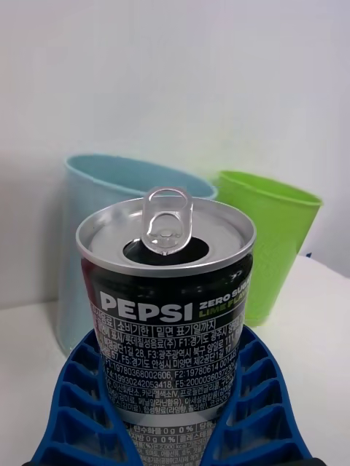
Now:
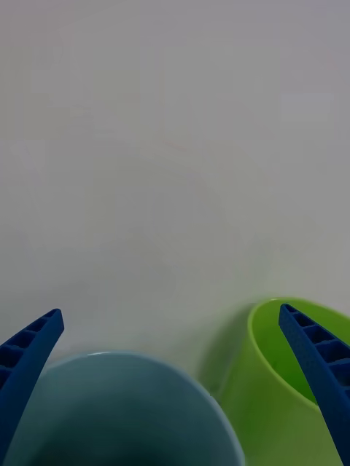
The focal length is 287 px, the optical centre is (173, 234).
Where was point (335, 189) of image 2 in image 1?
[279, 93]
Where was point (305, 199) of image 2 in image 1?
[259, 93]
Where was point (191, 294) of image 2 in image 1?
[184, 142]
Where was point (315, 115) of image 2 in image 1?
[262, 31]
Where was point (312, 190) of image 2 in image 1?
[263, 88]
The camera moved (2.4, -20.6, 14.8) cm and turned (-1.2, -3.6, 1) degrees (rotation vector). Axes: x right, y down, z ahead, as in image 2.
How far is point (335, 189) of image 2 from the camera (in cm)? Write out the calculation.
Same point in image 1: (279, 93)
Lens distortion: small
With the camera's turn undone = (279, 93) rotated by (1.2, 3.6, -1) degrees = (299, 80)
Shift in y = 80 - 189 = -109 px
Pixels from centre = 80 - 234 = -154 px
Depth = (focal length * move down - pixels from centre * move ahead) / shift = (287 * (-20.6) - (-154) * 14.8) / (-109) = (-5912.2 - (-2279.2)) / (-109) = -3633 / (-109) = 33.3 cm
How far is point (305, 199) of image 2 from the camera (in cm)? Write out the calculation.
Same point in image 1: (259, 93)
Lens distortion: small
With the camera's turn undone = (259, 93) rotated by (1.2, 3.6, -1) degrees = (277, 81)
Shift in y = 81 - 199 = -118 px
Pixels from centre = 81 - 234 = -153 px
Depth = (focal length * move down - pixels from centre * move ahead) / shift = (287 * (-20.6) - (-153) * 14.8) / (-118) = (-5912.2 - (-2264.4)) / (-118) = -3647.8 / (-118) = 30.9 cm
